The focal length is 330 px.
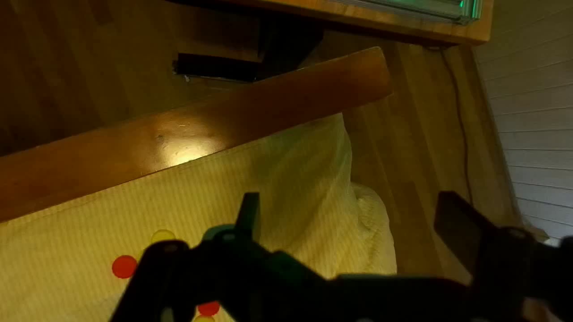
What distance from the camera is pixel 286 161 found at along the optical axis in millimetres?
501

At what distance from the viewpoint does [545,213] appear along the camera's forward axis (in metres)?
1.395

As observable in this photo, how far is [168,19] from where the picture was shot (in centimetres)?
115.2

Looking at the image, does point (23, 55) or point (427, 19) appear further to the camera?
point (23, 55)

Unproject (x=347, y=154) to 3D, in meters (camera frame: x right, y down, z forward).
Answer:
(0.099, -0.015, 0.552)

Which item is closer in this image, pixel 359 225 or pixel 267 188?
pixel 267 188

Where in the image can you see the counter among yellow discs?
[163, 235]

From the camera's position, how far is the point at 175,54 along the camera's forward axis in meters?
1.160

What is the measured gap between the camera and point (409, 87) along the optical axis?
4.614ft

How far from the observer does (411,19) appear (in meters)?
0.483

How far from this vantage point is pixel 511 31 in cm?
124.4

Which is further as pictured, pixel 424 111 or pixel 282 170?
pixel 424 111

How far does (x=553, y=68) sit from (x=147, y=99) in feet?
4.653

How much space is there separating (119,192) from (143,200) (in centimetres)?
3.3

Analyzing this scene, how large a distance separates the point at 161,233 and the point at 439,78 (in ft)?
4.466

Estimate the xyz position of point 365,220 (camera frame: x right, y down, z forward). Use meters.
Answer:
(0.133, 0.100, 0.574)

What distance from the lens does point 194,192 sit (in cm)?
47.1

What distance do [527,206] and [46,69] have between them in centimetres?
197.9
